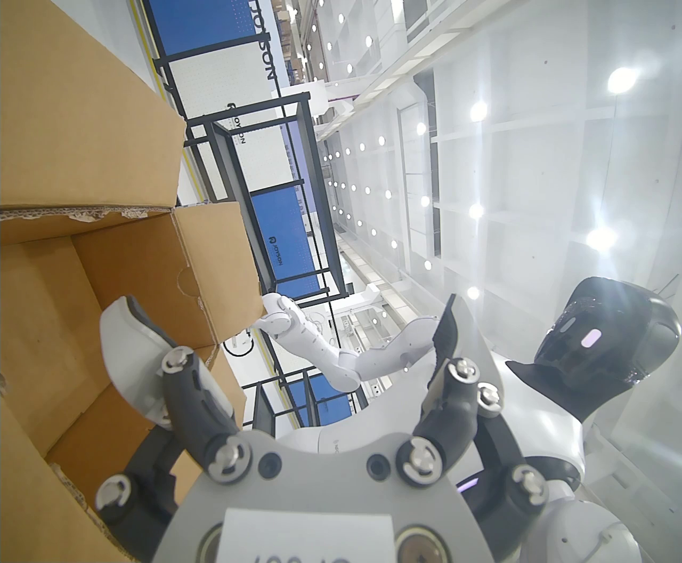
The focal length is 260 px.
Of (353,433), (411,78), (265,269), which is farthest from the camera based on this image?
(411,78)

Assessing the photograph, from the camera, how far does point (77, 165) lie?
0.580 feet

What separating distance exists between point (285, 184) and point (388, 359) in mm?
2591

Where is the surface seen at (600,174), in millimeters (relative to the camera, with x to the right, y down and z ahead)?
(4004, -1627, 3390)

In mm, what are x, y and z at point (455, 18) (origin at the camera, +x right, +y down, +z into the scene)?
(2125, -4396, 3812)

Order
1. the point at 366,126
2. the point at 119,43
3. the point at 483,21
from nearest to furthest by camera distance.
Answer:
1. the point at 119,43
2. the point at 483,21
3. the point at 366,126

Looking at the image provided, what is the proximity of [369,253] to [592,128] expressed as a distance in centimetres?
590.3

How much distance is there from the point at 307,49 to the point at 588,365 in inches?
365.56

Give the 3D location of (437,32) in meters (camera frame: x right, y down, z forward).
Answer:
(1.964, -4.460, 4.156)

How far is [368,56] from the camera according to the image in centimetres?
606.9

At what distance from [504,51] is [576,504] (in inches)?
242.03

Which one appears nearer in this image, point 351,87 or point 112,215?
point 112,215

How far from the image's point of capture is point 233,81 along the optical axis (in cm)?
237.5

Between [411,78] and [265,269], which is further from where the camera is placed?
[411,78]

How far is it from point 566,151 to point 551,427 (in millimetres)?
5161

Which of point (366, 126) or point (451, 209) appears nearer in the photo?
point (451, 209)

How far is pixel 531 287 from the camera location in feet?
14.829

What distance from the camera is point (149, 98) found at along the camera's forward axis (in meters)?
0.248

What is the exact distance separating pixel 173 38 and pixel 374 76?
574.0 centimetres

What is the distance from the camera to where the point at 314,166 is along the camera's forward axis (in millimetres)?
985

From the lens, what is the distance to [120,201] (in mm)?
239

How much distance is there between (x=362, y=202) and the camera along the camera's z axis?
27.985ft

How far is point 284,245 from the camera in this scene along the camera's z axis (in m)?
3.142
